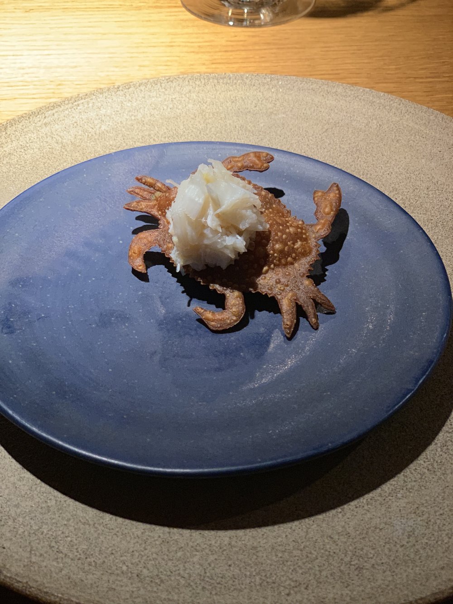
depth from camera for the crab leg at (325, 210)
Answer: around 466 mm
Say how far the crab leg at (325, 210) is from the food on plate at (237, 238).
Answer: around 58 mm
Tell me the distance between the camera and the food on plate at (237, 238).
Answer: around 432 mm
So how far away from us is the pile of crab meat at (213, 219) in this picture?
Answer: around 429 mm
how far away is the pile of crab meat at (213, 219) from point (388, 250)
Answer: around 88 mm
Estimate the distance between the camera and point (219, 259).
Answer: around 440 mm
